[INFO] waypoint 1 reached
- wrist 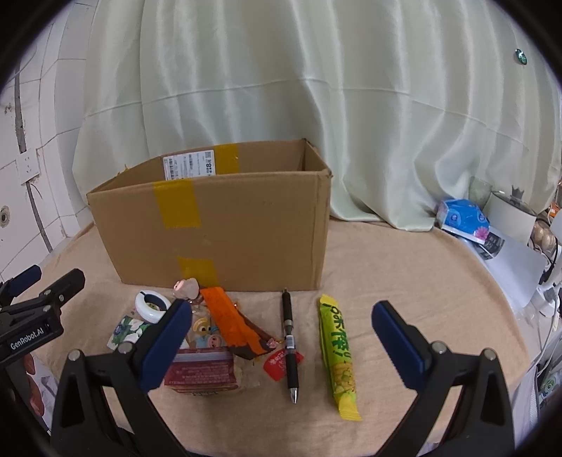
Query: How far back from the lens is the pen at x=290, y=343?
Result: 20.9 cm
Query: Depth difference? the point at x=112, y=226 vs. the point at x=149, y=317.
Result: 3.9 cm
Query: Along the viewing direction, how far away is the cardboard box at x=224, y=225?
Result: 23.3 cm
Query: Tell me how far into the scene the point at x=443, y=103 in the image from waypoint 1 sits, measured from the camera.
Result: 32.0 cm
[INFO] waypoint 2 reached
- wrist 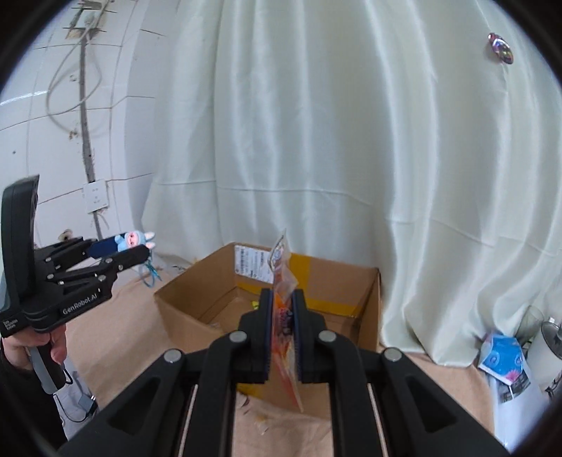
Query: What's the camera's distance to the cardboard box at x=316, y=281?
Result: 45.0 cm
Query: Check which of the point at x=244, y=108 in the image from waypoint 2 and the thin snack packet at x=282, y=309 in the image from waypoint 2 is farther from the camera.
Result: The point at x=244, y=108 in the image from waypoint 2
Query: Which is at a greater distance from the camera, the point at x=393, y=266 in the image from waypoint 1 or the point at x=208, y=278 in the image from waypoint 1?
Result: The point at x=393, y=266 in the image from waypoint 1
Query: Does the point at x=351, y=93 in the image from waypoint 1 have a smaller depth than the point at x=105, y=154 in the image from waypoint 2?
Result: Yes
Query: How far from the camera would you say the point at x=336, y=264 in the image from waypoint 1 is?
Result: 33.8 cm
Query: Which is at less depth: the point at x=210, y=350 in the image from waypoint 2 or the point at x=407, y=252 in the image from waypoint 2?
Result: The point at x=210, y=350 in the image from waypoint 2
